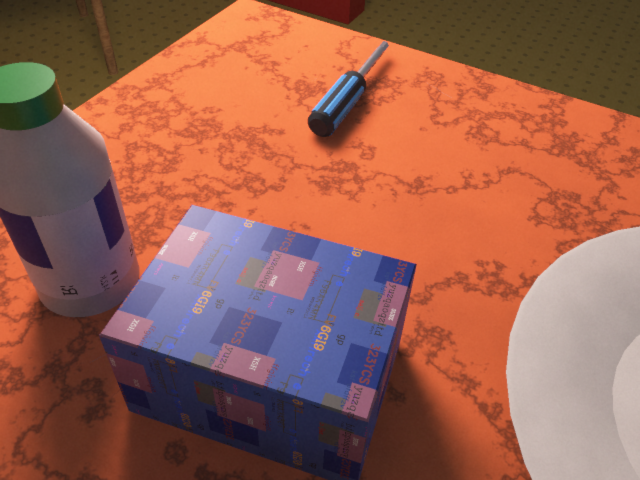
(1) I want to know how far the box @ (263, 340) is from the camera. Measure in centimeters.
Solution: 24.2 centimeters
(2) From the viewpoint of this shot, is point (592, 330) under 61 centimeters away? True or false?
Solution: true
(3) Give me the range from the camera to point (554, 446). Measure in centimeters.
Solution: 26.5 centimeters
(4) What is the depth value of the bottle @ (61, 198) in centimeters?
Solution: 26.6 centimeters
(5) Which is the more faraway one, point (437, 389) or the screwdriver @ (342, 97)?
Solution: the screwdriver @ (342, 97)
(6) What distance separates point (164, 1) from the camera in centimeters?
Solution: 211.1 centimeters
